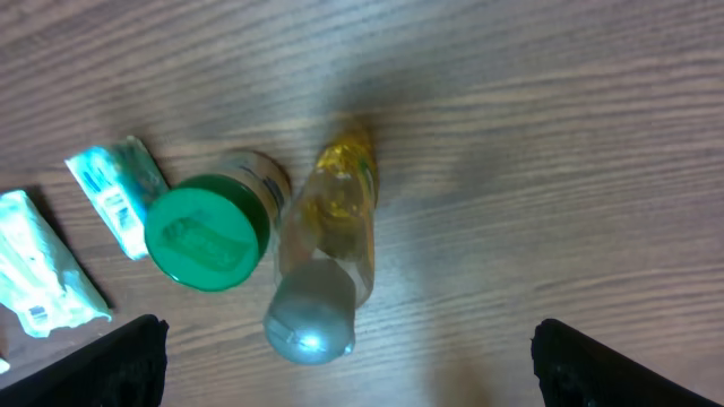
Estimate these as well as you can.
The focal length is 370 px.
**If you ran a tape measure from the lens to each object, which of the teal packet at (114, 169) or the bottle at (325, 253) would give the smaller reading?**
the bottle

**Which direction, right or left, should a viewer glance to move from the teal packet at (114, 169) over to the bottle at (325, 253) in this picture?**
right

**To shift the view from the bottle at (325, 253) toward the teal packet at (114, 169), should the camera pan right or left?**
left

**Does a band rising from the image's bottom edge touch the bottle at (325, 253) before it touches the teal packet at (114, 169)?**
yes

